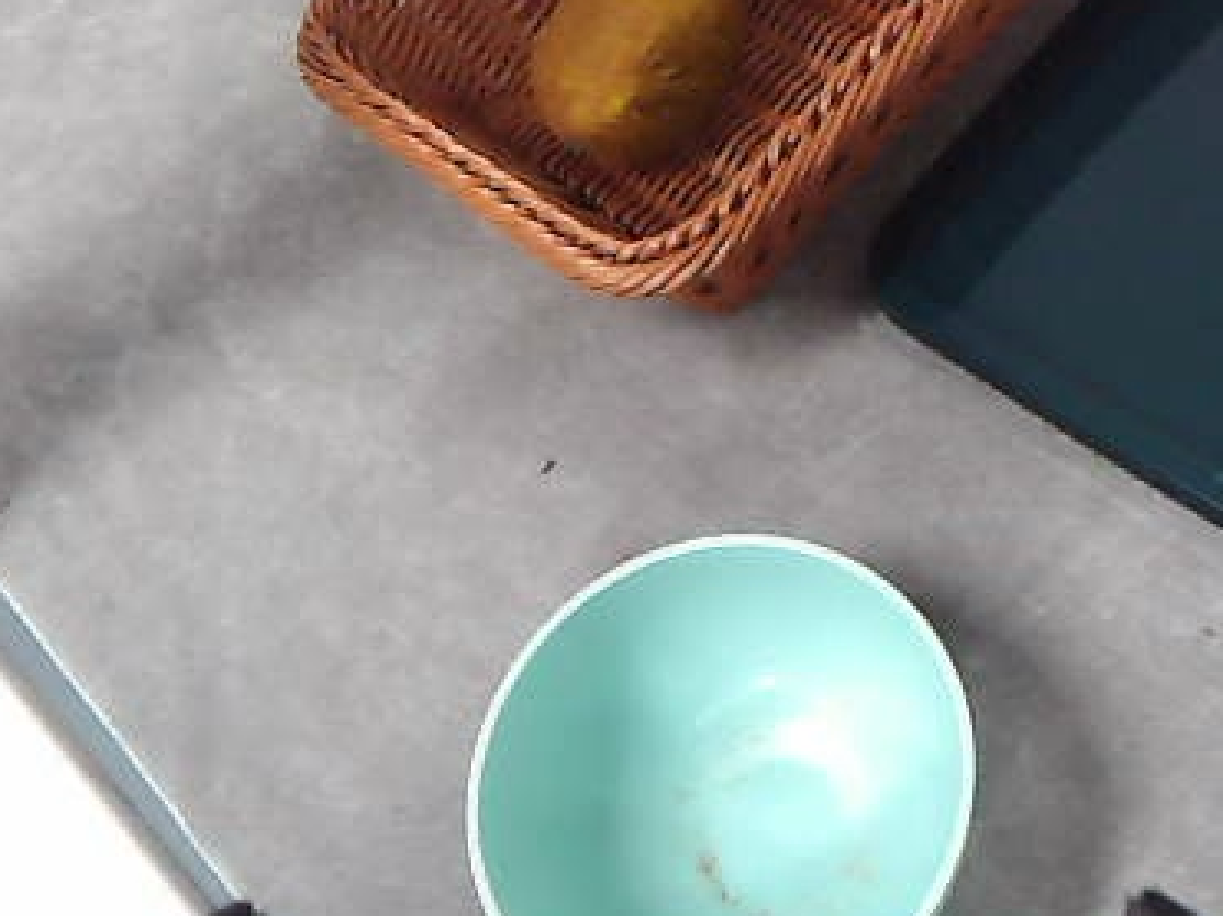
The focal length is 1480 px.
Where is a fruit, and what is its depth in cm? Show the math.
Location: (637, 51)
Edges: (561, 0), (723, 95)
Size in pixels = sqrt((723 - 561)^2 + (95 - 0)^2) = 188 px
Real size: about 5.6 cm
Depth = focal length * real size / size in pixels = 1480 * 5.6 / 188 = 44.1 cm
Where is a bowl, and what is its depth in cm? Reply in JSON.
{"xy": [723, 766], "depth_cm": 39.3}
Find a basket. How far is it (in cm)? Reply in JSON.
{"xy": [417, 34], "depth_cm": 50.2}
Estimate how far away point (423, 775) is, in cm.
42.7
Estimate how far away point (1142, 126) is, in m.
0.434
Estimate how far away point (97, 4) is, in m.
0.629
